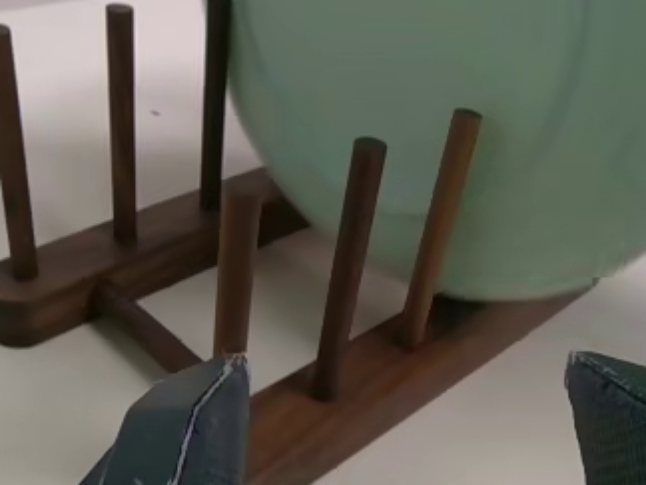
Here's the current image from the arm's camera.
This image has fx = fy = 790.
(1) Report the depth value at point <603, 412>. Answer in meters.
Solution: 0.092
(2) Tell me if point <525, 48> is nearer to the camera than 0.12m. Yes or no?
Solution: No.
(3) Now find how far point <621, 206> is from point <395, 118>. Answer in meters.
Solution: 0.068
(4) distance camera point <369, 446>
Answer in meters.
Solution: 0.234
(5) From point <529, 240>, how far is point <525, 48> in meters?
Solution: 0.054
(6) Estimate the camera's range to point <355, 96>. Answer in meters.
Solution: 0.240
